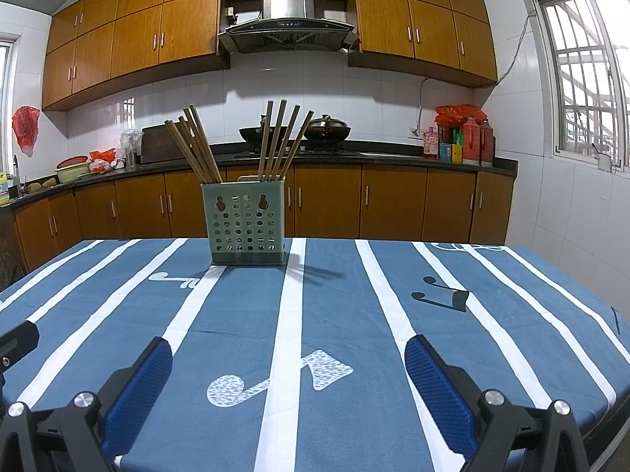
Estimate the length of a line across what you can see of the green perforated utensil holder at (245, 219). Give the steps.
Physical size ≈ 13.0 cm
Edges: (206, 221), (284, 220)
Apparent size = sqrt((284 - 206)^2 + (221 - 220)^2) = 78 px
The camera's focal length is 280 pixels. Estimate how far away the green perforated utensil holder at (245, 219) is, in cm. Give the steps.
Depth = focal length * physical size / apparent size = 280 * 13.0 / 78 = 46.7 cm
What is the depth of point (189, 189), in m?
1.54
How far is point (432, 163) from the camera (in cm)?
147.5
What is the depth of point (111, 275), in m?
0.45
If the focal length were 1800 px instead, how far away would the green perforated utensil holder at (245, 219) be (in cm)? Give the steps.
Depth = focal length * physical size / apparent size = 1800 * 13.0 / 78 = 300.0 cm
